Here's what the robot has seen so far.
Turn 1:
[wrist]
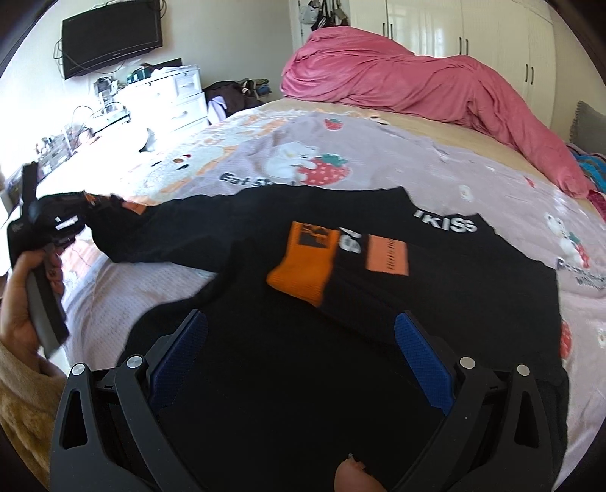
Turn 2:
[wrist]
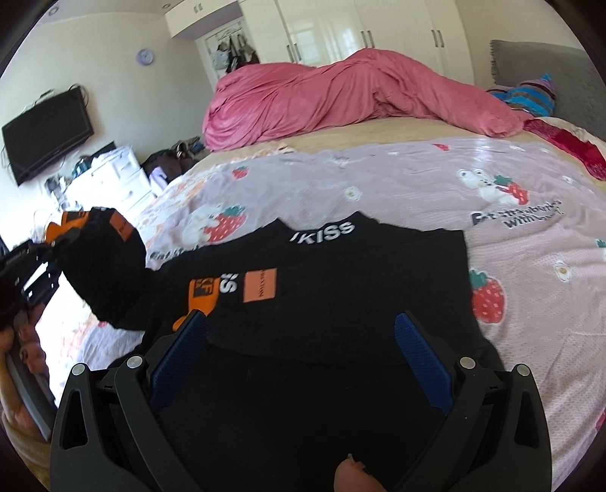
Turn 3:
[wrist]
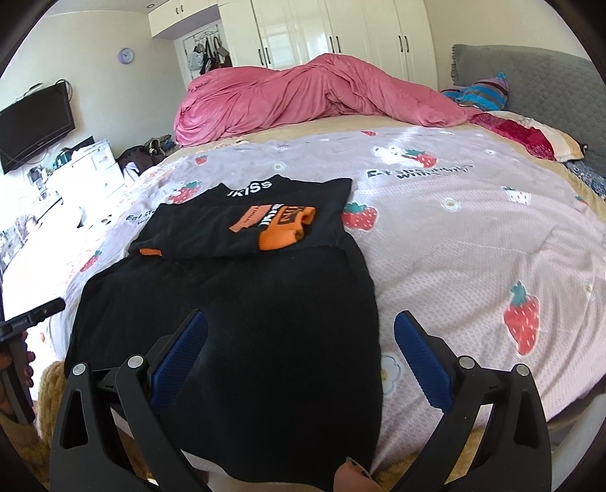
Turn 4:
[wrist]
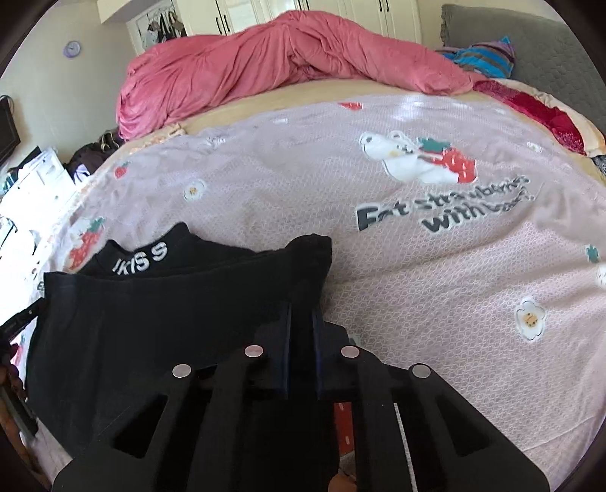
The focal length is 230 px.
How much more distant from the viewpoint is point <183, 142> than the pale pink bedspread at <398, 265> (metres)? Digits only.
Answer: 0.278
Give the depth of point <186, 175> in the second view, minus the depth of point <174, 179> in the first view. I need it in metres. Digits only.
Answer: 0.525
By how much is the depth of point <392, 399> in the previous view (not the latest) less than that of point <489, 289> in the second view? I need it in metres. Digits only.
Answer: 0.057
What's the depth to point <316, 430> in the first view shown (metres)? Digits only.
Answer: 0.110
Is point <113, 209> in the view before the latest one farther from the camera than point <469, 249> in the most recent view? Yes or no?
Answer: Yes.
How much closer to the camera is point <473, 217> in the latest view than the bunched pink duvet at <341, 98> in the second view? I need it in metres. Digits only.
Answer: 0.747
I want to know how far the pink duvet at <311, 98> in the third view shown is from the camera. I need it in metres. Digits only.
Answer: 1.053
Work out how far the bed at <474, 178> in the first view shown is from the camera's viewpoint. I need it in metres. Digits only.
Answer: 0.364
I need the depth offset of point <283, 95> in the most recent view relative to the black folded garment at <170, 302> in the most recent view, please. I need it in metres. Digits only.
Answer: 0.502
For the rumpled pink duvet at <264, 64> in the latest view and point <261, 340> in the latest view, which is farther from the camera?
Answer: rumpled pink duvet at <264, 64> in the latest view
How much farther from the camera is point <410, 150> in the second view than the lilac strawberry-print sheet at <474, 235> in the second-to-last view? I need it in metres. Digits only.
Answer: 0.276
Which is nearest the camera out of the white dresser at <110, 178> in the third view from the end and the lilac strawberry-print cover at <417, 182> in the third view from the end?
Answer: lilac strawberry-print cover
